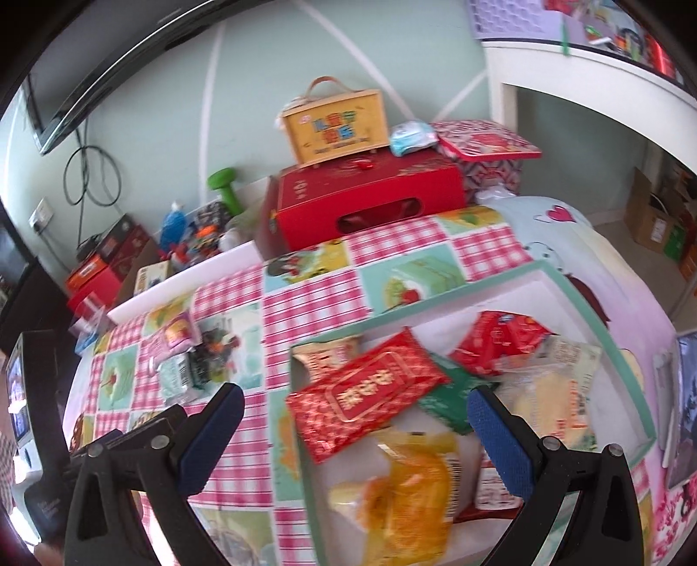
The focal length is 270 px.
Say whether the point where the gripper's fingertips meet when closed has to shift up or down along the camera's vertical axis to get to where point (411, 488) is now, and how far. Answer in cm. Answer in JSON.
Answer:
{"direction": "down", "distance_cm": 7.6}

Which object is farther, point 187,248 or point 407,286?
point 187,248

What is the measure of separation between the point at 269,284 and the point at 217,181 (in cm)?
37.6

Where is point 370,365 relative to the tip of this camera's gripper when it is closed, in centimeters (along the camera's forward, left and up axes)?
(7.5, -1.2, -0.9)

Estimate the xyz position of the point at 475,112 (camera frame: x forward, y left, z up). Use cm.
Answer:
(52.7, -33.1, 52.4)

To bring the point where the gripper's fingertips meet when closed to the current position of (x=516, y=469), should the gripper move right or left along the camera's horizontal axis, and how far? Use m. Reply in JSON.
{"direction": "right", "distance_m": 0.049}

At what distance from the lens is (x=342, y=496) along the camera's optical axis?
157 millimetres

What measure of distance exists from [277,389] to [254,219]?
0.392 metres

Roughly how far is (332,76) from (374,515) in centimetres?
71.5

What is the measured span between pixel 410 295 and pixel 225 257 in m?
0.291

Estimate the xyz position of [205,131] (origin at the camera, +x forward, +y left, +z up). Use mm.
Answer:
(466, 352, 420)

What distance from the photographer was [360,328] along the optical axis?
0.839 feet

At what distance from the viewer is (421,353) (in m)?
0.205

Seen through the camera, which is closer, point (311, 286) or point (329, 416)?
point (329, 416)

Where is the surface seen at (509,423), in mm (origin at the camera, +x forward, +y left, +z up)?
(73, -53, -40)

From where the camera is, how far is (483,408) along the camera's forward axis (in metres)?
0.089

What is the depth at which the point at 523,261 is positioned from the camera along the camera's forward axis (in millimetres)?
283

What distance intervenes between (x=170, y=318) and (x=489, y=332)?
430 mm

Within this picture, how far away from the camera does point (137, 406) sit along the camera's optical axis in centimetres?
27.8

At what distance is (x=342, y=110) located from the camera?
1.404ft

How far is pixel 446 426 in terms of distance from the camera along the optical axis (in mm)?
195

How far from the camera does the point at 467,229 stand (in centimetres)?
31.9

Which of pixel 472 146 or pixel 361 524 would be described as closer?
pixel 361 524

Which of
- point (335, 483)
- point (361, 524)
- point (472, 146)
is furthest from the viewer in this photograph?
point (472, 146)

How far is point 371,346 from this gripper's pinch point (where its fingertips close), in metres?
0.135

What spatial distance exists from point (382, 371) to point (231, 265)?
0.316 meters

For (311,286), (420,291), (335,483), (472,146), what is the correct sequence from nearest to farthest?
1. (335,483)
2. (420,291)
3. (311,286)
4. (472,146)
